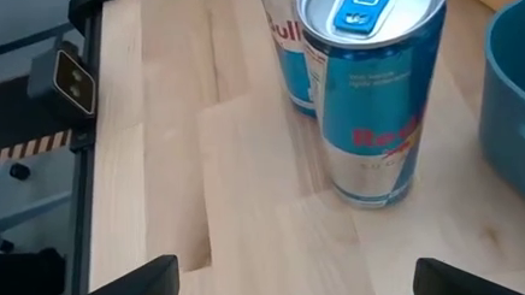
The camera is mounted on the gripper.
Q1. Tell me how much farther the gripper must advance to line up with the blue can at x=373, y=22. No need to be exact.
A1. 5 cm.

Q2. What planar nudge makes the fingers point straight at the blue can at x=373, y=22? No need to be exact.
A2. Right: 3 cm; up: 7 cm.

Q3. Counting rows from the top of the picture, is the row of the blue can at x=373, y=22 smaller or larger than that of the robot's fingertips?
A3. Smaller.

